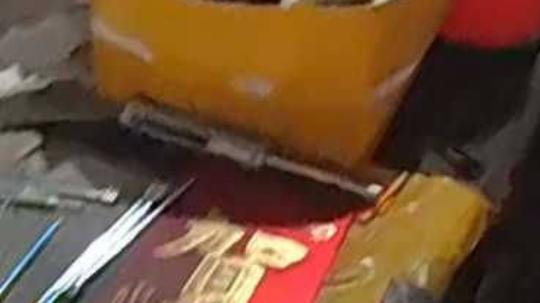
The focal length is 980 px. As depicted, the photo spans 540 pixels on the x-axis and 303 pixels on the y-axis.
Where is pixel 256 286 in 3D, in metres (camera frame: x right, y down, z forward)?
(-0.006, 0.060, 0.438)

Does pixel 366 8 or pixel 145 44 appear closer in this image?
pixel 366 8

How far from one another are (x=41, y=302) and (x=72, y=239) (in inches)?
1.42

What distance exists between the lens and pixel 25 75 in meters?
0.537

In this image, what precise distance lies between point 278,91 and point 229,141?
0.144 feet

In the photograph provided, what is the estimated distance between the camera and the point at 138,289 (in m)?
0.432

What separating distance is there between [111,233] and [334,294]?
0.351ft

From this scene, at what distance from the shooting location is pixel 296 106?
462 mm

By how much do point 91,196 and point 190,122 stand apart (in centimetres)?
6.3

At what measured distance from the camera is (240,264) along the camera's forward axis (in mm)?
445

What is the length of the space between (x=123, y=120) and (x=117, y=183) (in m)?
0.045

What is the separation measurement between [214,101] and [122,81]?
58 mm

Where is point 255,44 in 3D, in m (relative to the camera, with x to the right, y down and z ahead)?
(-0.007, -0.049, 0.446)

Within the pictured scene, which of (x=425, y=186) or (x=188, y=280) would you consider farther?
(x=425, y=186)

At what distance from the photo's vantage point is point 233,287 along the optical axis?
1.428ft

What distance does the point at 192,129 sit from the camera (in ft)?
1.625

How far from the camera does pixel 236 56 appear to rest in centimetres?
45.4

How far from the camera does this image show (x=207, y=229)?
46.2cm

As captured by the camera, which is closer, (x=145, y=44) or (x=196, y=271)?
(x=196, y=271)

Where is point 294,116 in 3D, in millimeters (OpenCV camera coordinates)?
(12, -17, 466)

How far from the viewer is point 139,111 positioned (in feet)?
1.678
